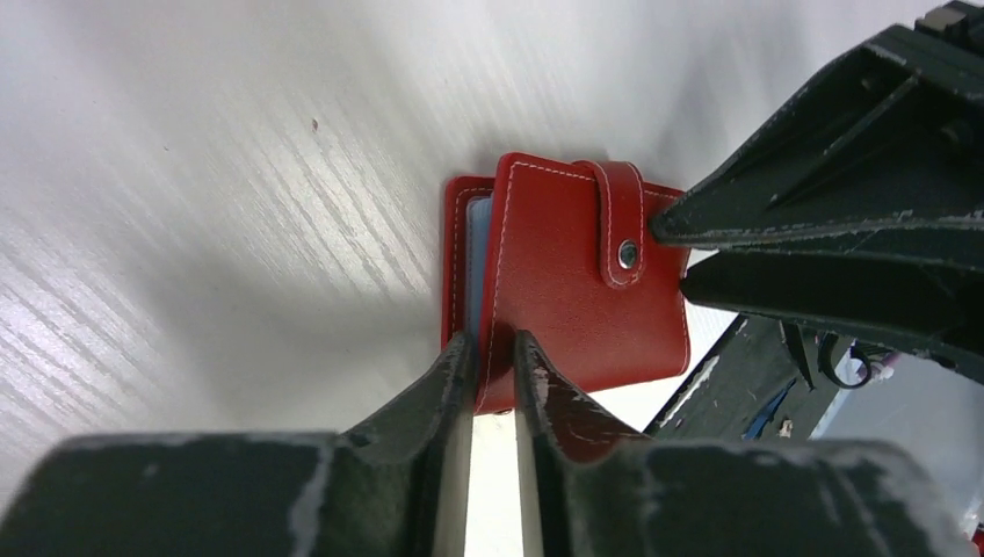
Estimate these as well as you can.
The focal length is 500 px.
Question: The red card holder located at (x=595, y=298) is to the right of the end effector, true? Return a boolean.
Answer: true

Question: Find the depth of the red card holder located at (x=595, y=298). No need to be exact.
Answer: 163 mm

